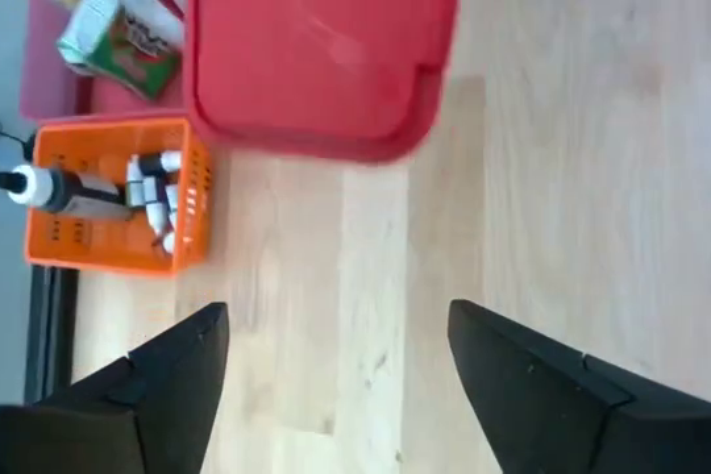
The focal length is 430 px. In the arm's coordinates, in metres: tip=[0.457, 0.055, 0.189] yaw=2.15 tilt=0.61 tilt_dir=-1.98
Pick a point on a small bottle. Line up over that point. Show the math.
Small bottle: pixel (61, 191)
Where the gripper would land: (415, 308)
Error right in the image ≈ -0.235 m
Error up in the image ≈ 0.085 m
Image right, in the arm's axes = (cos(yaw), sin(yaw)) = (cos(2.15), sin(2.15)) = (-0.547, 0.837)
Image up, in the arm's axes = (-sin(yaw), cos(yaw)) = (-0.837, -0.547)
Move = error right · image right + error up · image up = -0.235 · (-0.547, 0.837) + 0.085 · (-0.837, -0.547) = (0.057, -0.243) m
Goal = tip + move = (0.457, 0.055) + (0.057, -0.243) = (0.514, -0.188) m
Length of the move = √(0.057² + (-0.243)²) = 0.250 m
Lined up to begin with (within 0.02 m)? 0.250 ≥ 0.02, so no
